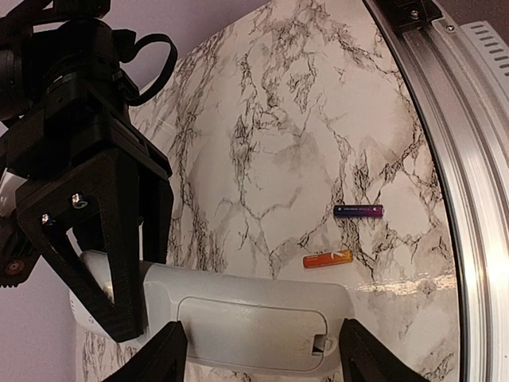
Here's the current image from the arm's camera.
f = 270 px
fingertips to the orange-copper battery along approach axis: 11.4 cm
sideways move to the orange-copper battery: Right by 5.6 cm
